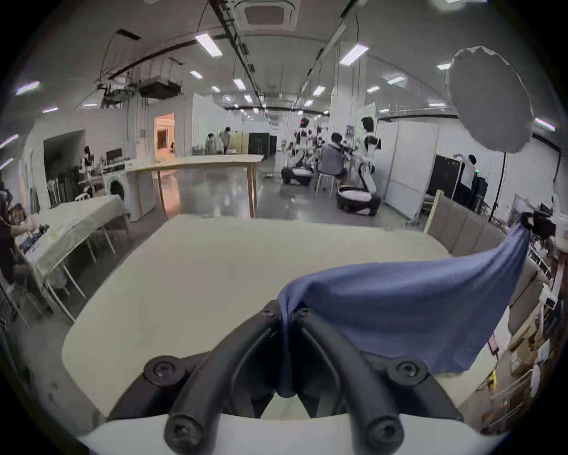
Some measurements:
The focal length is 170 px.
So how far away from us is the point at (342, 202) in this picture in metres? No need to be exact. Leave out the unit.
2.5

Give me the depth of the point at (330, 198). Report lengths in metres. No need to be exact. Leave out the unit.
3.1

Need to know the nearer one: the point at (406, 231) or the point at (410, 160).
point at (406, 231)

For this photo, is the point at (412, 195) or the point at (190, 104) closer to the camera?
point at (412, 195)

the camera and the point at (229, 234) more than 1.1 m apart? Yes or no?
No.

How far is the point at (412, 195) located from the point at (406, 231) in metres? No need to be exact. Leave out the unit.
1.9

